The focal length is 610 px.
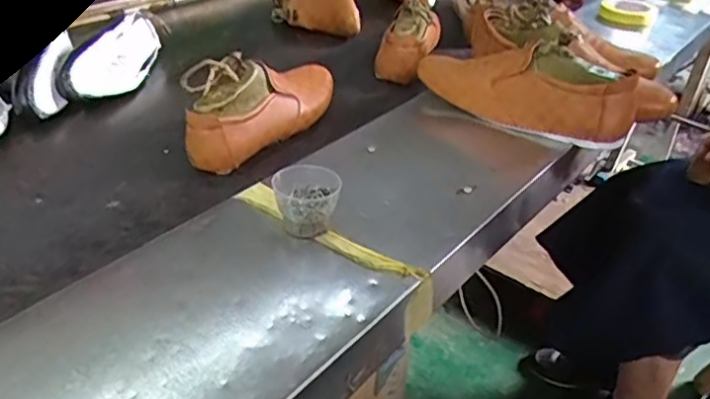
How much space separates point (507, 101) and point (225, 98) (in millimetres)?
351

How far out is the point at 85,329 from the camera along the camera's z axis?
47.5 centimetres

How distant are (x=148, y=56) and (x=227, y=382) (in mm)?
721

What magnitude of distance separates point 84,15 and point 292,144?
69.3 centimetres

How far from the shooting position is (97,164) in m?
0.773

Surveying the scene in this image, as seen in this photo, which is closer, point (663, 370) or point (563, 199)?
point (663, 370)

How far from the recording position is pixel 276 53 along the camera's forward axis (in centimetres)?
126.2

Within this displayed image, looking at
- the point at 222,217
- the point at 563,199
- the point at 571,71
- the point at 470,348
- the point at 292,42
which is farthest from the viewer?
the point at 563,199

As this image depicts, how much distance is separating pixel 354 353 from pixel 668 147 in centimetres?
220.2

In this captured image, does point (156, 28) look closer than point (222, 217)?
No

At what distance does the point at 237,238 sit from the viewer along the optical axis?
57.7cm

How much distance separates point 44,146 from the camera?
814mm

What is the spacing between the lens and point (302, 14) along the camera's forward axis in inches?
47.41

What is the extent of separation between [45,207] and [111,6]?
2.374 ft

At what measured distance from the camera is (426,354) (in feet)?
4.508

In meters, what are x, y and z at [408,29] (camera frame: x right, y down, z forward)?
(0.086, -0.272, 0.975)

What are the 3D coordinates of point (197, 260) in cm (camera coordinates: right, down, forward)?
(-14.0, 5.4, 54.5)

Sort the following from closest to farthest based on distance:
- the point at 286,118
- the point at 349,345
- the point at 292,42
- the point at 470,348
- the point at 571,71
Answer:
1. the point at 349,345
2. the point at 571,71
3. the point at 286,118
4. the point at 292,42
5. the point at 470,348

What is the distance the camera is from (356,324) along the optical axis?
488 mm

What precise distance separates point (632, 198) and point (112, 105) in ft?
2.636

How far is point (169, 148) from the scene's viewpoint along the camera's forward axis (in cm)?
80.2

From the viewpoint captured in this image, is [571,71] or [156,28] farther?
[156,28]

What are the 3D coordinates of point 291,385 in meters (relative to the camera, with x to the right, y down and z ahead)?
(-0.045, 0.133, 0.437)
